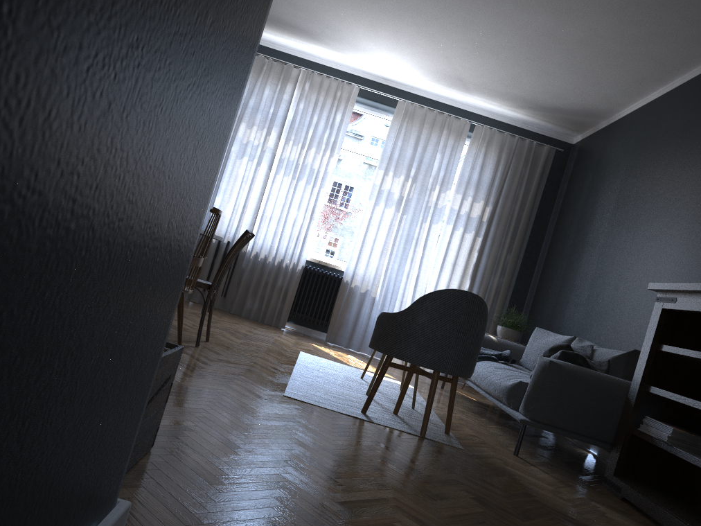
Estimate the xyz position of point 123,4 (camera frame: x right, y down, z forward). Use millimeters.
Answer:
(-234, -267, 640)

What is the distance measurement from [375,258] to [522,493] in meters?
4.16

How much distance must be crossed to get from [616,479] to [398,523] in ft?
6.35

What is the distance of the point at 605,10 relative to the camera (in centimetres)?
429

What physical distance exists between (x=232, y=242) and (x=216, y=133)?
5.54 m

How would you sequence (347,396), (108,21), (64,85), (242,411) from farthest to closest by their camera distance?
(347,396) → (242,411) → (108,21) → (64,85)

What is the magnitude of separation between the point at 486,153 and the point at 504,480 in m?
4.56

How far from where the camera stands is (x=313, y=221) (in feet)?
21.9

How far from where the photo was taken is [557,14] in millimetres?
4521

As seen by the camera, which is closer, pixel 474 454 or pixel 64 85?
pixel 64 85

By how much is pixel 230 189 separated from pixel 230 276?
94 cm

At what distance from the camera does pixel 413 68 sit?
20.9ft

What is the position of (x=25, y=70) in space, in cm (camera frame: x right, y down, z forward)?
(-26, -16, 50)

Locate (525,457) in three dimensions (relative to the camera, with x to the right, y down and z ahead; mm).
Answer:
(1015, 1130, 3542)

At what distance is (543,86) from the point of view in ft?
19.2

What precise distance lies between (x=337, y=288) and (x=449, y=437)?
141 inches

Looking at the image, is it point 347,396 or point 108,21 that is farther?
point 347,396

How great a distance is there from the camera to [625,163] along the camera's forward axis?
5459mm

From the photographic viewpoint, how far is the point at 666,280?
4.20m

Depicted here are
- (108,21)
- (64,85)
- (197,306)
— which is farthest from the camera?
(197,306)

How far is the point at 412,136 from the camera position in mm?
6768

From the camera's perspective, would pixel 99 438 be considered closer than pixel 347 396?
Yes

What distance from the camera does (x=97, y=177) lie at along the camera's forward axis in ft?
2.30
